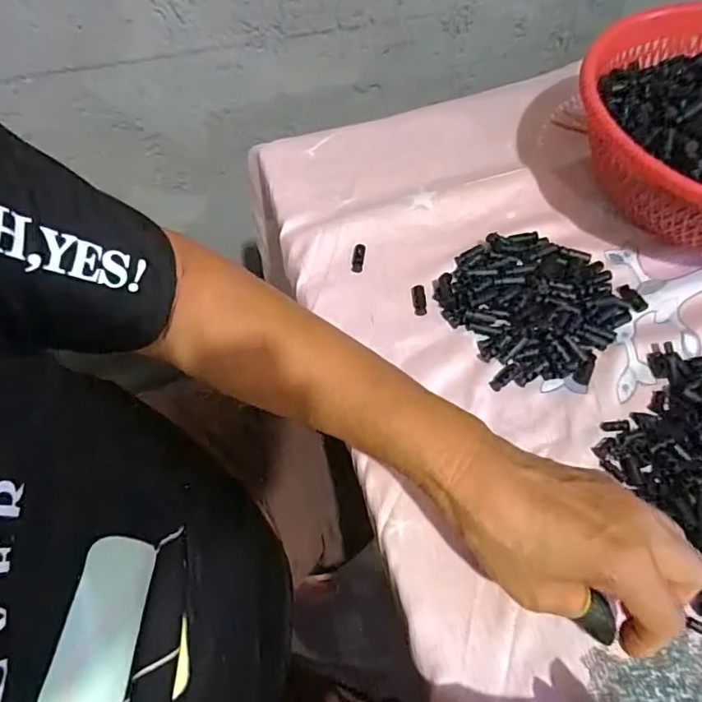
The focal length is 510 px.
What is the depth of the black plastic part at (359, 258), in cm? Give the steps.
Opposite edges: (360, 243), (355, 273)
Real size ≈ 2.5 cm
Size in pixels = √((360 - 355)² + (273 - 243)²) = 30 px
Depth = focal length · real size / size in pixels = 510 · 2.5 / 30 = 42.5 cm
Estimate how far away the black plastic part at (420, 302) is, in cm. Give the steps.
Opposite edges: (417, 285), (422, 316)
Real size ≈ 2.5 cm
Size in pixels = √((422 - 417)² + (316 - 285)²) = 31 px
Depth = focal length · real size / size in pixels = 510 · 2.5 / 31 = 41.1 cm
